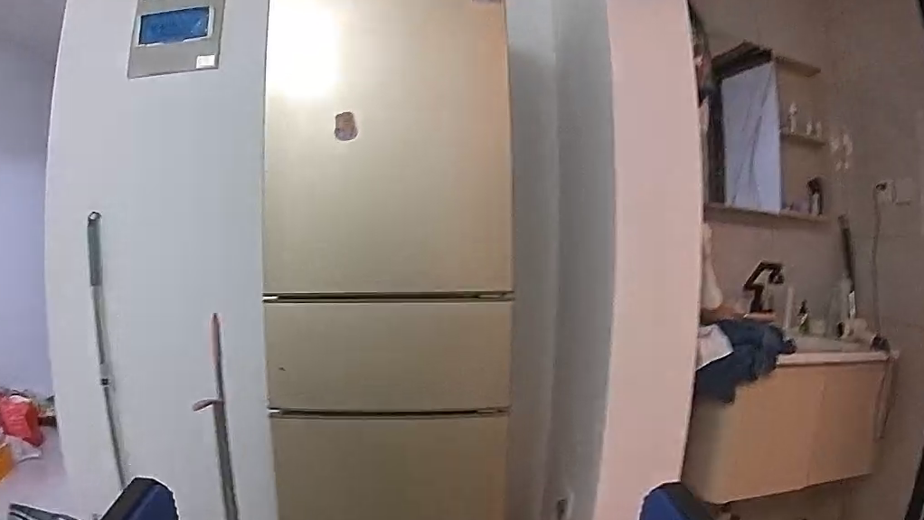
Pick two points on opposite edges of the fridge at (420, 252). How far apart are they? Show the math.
Actual span ~ 51.7 cm
Edge pixels: (264, 252), (512, 252)
Span in pixels = 512 - 264 = 248 px
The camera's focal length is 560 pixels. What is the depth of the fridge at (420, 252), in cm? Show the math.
Distance = focal length * actual span / span in pixels = 560 * 51.7 / 248 = 116.7 cm
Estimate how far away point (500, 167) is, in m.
1.116
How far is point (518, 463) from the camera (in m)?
1.753
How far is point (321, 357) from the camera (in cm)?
116.2
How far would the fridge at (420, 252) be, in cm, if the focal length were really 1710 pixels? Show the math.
Distance = focal length * actual span / span in pixels = 1710 * 51.7 / 248 = 356.5 cm
